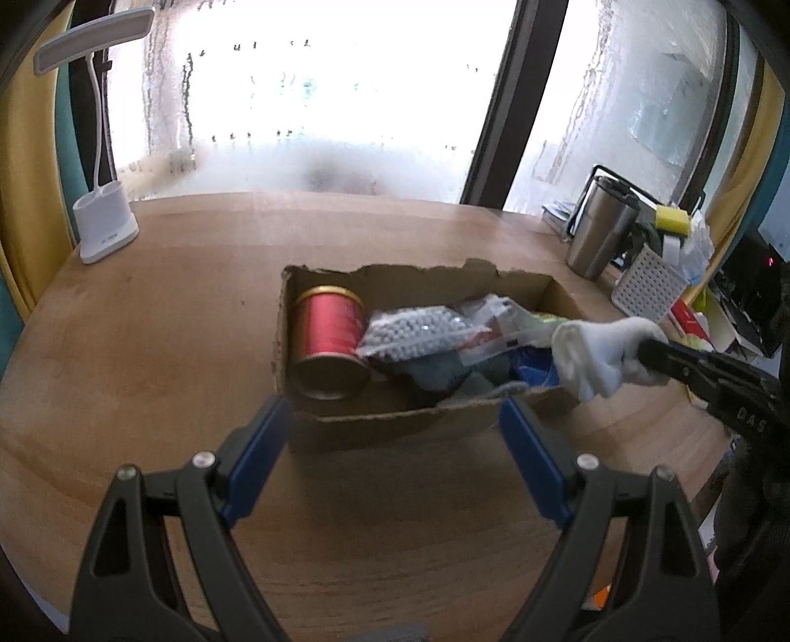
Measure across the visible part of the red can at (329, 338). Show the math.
Physical size ≈ 8.1 cm
Endpoints: (329, 285), (329, 399)
Apparent size = 399 - 285 = 114 px
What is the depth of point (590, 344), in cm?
14.5
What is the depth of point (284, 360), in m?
0.18
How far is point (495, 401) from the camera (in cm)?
16.2
